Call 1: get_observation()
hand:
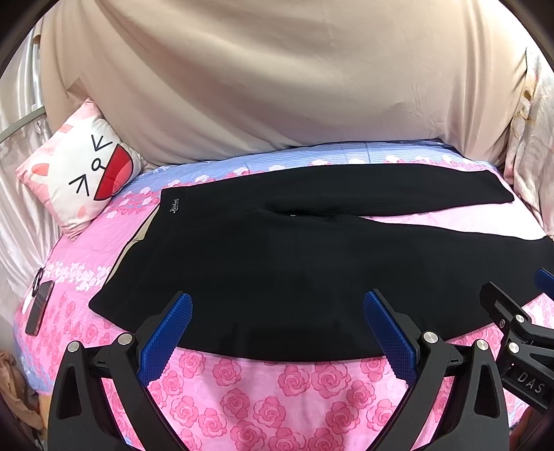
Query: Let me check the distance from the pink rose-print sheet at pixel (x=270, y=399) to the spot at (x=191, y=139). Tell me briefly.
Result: They're about 59.5 cm apart.
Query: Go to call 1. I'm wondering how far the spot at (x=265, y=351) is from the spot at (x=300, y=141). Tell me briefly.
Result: About 49.1 cm.
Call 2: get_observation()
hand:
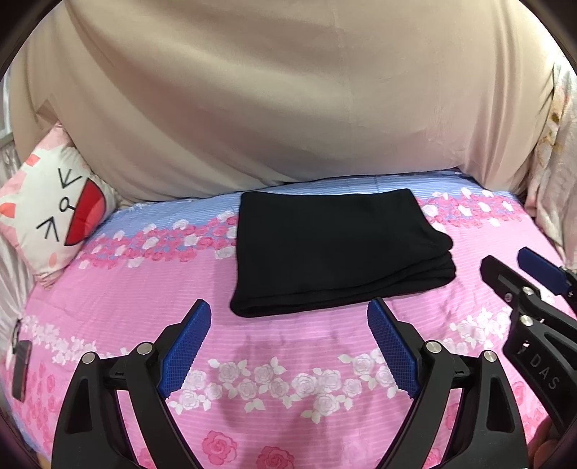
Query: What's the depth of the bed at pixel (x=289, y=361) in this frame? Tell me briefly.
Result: 21.7 cm or so.
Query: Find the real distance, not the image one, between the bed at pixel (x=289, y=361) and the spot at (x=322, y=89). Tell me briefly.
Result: Best guess: 37.3 cm.
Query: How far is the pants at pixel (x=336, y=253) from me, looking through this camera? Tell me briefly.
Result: 27.3 cm.
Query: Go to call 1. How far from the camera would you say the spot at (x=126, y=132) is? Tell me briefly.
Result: Depth: 49.6 cm.
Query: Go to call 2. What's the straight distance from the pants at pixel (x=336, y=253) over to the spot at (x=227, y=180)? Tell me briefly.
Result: It comes to 31.7 cm.
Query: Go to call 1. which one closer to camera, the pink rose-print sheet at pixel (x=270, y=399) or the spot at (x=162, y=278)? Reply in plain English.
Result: The pink rose-print sheet at pixel (x=270, y=399), by the look of it.
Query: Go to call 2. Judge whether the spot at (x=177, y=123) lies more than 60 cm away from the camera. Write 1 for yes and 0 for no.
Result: 0
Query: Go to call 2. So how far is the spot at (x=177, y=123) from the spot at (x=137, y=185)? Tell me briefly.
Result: The distance is about 23.2 cm.
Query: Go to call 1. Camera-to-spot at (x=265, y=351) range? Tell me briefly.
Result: Looks like 19.3 cm.
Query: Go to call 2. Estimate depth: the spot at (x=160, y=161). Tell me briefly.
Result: Estimated at 40.7 cm.
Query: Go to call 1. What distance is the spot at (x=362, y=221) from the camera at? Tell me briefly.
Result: 30.2 cm, roughly.
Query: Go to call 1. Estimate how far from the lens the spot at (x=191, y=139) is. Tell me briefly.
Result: It's about 51.7 cm away.
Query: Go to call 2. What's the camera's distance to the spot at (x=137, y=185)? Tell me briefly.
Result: Somewhere near 46.2 cm.
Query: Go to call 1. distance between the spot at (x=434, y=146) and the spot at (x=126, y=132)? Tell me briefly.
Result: That's roughly 96.2 cm.
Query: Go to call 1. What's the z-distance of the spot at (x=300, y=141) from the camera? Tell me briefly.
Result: Roughly 52.3 cm from the viewpoint.
